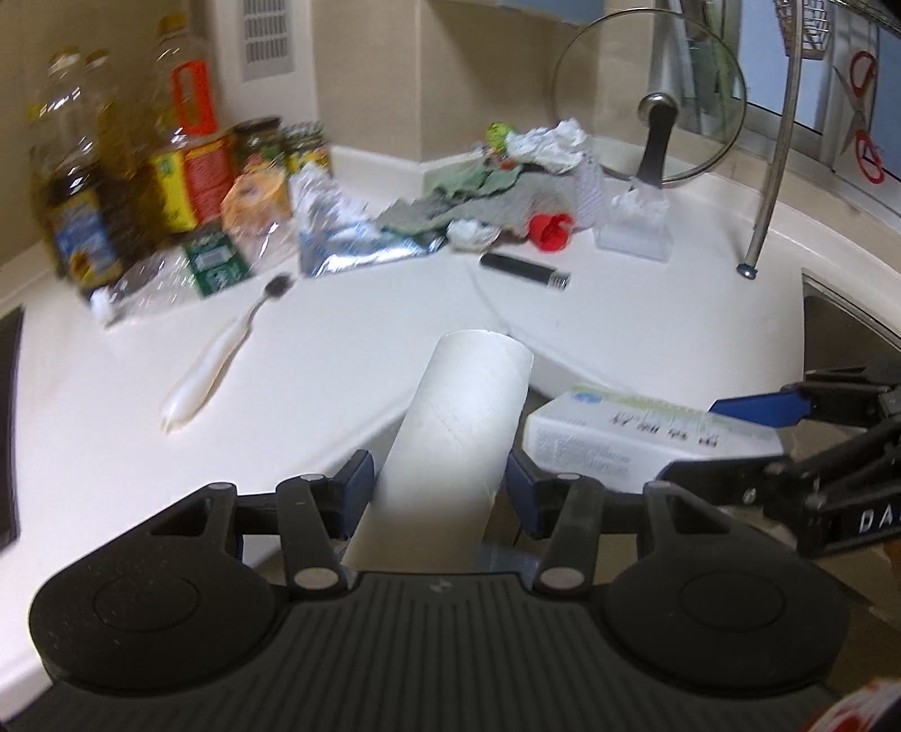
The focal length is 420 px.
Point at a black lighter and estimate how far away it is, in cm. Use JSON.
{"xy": [524, 269], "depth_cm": 36.6}
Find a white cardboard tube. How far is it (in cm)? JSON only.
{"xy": [456, 445], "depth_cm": 14.3}
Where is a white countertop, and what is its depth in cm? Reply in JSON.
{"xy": [648, 333], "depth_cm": 30.9}
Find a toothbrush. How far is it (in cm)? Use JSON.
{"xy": [220, 355], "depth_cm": 27.8}
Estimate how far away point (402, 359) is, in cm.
28.4
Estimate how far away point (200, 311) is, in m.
0.335
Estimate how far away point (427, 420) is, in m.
0.152
